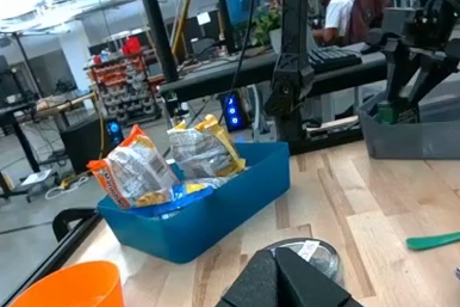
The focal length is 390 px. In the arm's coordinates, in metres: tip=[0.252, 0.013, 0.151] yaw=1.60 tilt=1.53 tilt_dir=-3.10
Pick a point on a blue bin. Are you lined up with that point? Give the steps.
Blue bin: pixel (197, 212)
Where the gripper would land if it went straight down: below the picture
Gap right in the picture: about -0.093 m
Gap up in the picture: about 0.336 m
Picture right, in the arm's axes = (cos(yaw), sin(yaw)) = (cos(1.60), sin(1.60)) = (-0.029, 1.000)
Picture up, in the arm's axes = (-sin(yaw), cos(yaw)) = (-1.000, -0.029)
Move = gap right * picture right + gap up * picture up = -0.093 * (-0.029, 1.000) + 0.336 * (-1.000, -0.029) = (-0.333, -0.103) m
Target = tip + move = (0.252, 0.013) + (-0.333, -0.103) = (-0.081, -0.090) m
Length of the move = sqrt((-0.333)^2 + (-0.103)^2) = 0.349 m
Lined up (within 0.02 m)? 0.349 >= 0.02, so no
